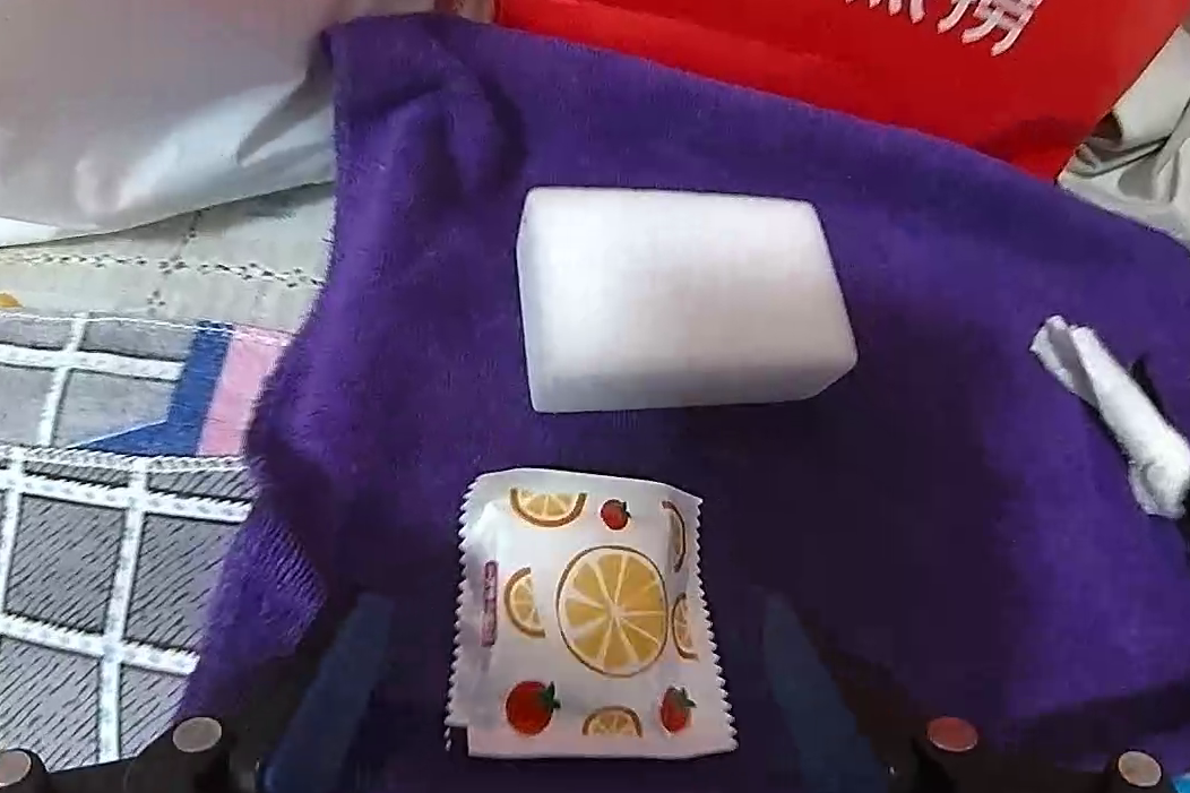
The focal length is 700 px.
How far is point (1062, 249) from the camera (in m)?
0.219
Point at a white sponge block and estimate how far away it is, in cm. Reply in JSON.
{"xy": [650, 298], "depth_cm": 15.6}
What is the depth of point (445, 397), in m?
0.153
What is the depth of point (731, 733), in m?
0.143
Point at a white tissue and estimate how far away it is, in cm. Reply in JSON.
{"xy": [1078, 359], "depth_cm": 20.1}
